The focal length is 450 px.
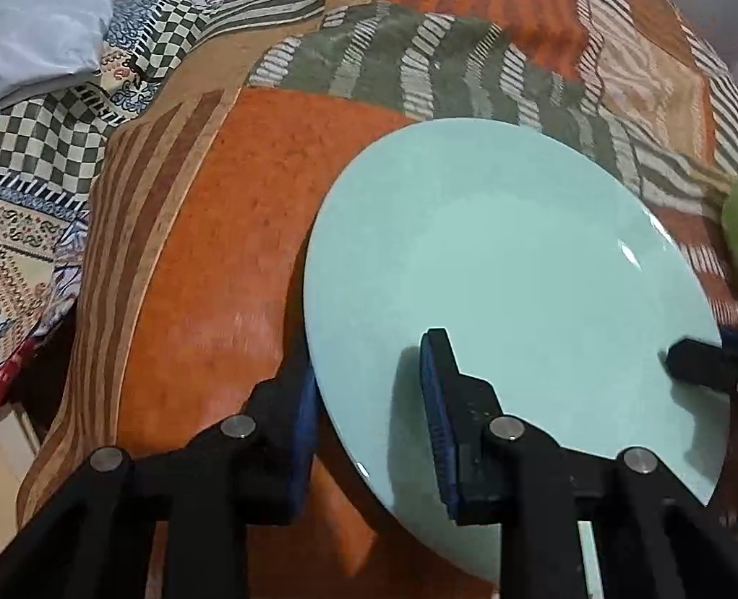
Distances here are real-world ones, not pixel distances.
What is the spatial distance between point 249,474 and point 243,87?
163 millimetres

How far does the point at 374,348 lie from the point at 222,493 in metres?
0.069

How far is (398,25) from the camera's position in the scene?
0.707 ft

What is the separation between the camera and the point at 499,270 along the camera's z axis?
16.0 centimetres

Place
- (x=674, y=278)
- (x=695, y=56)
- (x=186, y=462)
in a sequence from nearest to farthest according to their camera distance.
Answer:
(x=186, y=462) < (x=674, y=278) < (x=695, y=56)

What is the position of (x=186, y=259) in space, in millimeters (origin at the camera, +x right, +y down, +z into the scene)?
(-58, -11, 133)

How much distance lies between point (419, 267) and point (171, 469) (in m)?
0.103

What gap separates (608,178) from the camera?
18.3 cm

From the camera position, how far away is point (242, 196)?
5.73 inches

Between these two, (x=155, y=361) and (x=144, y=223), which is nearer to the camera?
(x=155, y=361)

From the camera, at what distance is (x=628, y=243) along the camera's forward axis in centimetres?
17.7

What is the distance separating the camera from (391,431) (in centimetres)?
11.5

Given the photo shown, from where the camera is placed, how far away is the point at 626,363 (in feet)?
0.503

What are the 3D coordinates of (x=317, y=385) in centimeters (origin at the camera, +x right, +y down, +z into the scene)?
(-1.3, 2.3, 11.4)

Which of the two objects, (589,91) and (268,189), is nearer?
(268,189)

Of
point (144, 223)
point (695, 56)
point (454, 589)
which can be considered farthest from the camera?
point (695, 56)

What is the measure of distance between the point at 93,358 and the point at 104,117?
0.302 metres

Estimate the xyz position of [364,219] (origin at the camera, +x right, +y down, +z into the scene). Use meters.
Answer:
(-0.001, -0.027, 0.146)

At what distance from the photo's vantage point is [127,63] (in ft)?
1.121

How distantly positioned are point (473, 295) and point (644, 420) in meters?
0.085

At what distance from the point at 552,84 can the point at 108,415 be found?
0.999ft

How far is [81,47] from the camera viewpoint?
0.278 meters

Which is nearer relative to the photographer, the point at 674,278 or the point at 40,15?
the point at 674,278
